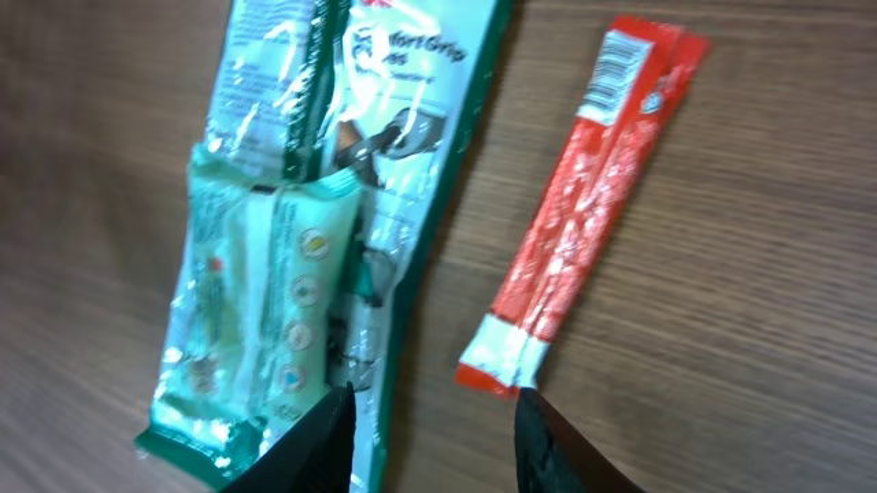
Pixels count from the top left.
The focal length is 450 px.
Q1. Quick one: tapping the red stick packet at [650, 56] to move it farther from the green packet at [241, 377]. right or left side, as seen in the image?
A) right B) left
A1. B

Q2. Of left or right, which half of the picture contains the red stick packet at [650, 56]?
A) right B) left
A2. A

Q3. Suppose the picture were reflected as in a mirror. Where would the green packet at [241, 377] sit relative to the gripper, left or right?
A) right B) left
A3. A

